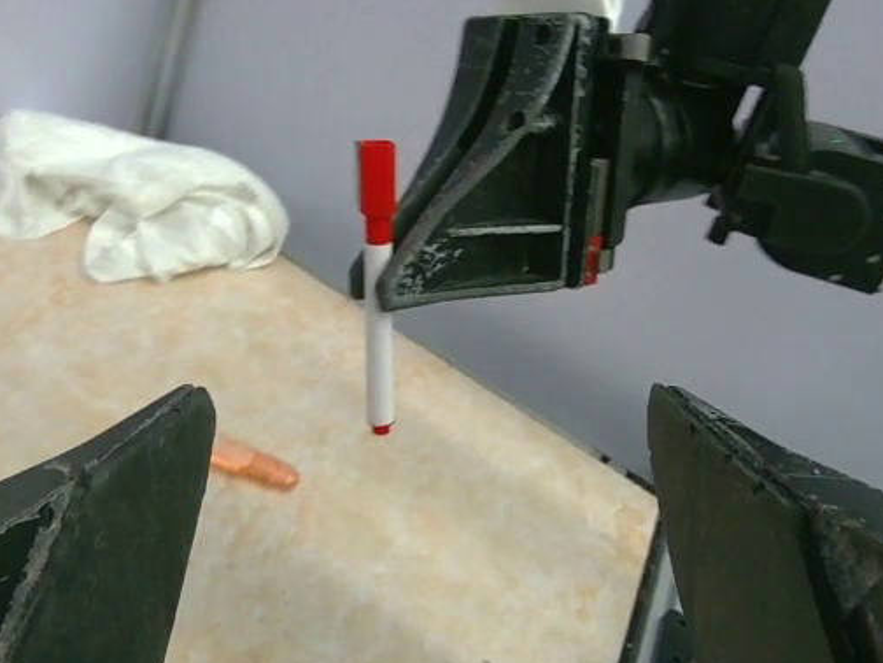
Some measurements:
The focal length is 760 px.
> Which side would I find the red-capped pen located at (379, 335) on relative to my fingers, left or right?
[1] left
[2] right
[1]
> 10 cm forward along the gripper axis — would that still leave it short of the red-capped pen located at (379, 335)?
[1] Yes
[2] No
[2]
